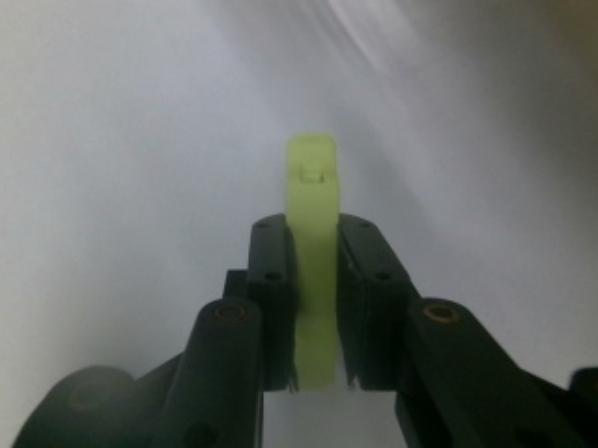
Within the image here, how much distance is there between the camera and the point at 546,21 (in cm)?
13.2

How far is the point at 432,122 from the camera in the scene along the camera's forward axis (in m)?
0.13

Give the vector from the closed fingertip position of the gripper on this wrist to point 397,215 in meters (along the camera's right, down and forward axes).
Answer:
(0.029, -0.009, 0.019)

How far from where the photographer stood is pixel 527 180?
129 mm

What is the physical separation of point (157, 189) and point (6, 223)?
6.1cm

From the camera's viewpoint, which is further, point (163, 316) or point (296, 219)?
point (163, 316)

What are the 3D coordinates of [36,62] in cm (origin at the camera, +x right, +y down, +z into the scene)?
(-10.1, -6.2, 14.9)

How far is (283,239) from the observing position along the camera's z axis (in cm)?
8.4

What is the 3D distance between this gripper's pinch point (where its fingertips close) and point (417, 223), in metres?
0.04

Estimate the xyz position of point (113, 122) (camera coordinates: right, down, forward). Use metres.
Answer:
(-0.068, -0.037, 0.144)

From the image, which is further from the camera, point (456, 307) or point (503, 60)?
point (503, 60)

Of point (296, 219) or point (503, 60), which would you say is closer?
point (296, 219)

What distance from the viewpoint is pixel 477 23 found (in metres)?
0.13

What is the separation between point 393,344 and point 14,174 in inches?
5.86

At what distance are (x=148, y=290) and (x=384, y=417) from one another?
0.284ft

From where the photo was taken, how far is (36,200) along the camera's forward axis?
0.14 meters

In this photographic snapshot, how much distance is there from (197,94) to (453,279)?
105mm

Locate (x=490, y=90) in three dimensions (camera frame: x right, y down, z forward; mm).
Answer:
(61, -42, 132)

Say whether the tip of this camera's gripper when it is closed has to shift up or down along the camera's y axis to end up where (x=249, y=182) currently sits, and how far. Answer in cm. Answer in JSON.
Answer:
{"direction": "up", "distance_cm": 2.1}

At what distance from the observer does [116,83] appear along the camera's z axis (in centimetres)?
14.5

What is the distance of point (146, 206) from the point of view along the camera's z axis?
14.0 centimetres

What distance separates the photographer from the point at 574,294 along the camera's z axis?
4.89 inches

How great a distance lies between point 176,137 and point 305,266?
80 millimetres

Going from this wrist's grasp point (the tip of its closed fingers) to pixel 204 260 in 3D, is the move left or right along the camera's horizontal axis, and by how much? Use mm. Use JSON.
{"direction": "left", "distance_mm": 34}

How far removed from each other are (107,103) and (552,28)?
0.15 meters
